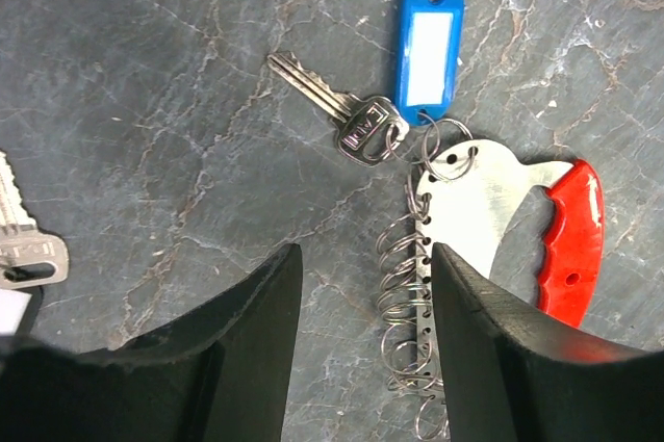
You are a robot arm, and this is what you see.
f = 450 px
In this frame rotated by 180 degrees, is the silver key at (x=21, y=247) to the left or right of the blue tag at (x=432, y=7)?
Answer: right
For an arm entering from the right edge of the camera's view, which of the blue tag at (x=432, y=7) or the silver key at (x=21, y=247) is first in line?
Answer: the blue tag
